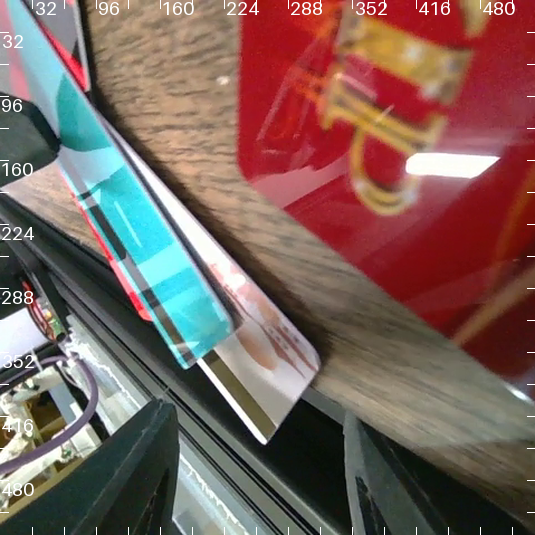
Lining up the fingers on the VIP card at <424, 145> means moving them 1.3 centimeters to the right and 6.5 centimeters up.
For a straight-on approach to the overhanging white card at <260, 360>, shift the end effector 0.0 centimeters to the left and 2.0 centimeters up.
